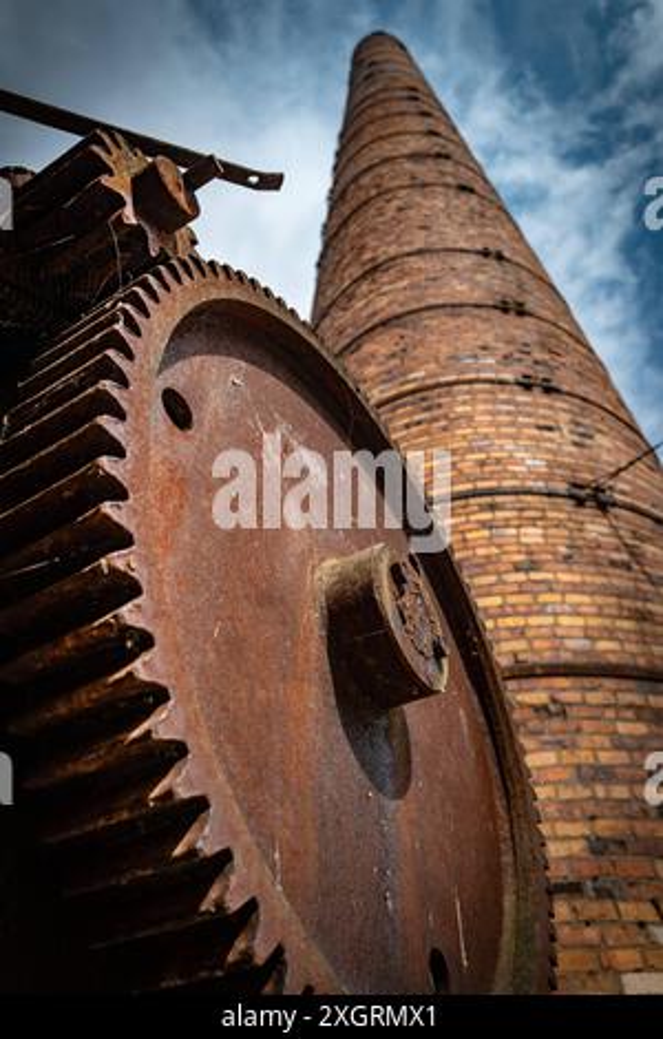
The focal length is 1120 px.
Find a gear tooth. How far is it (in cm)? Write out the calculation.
Pixel: (149, 896)
Endpoints: (76, 916), (228, 872)
Size in pixels = √((228 − 76)² + (916 − 872)²) = 158 px
Real size ≈ 12.0 cm
Depth = focal length × real size ÷ size in pixels = 1120 × 12.0 ÷ 158 = 85.1 cm
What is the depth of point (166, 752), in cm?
82.7
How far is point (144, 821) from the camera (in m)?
0.83
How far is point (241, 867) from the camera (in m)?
0.84
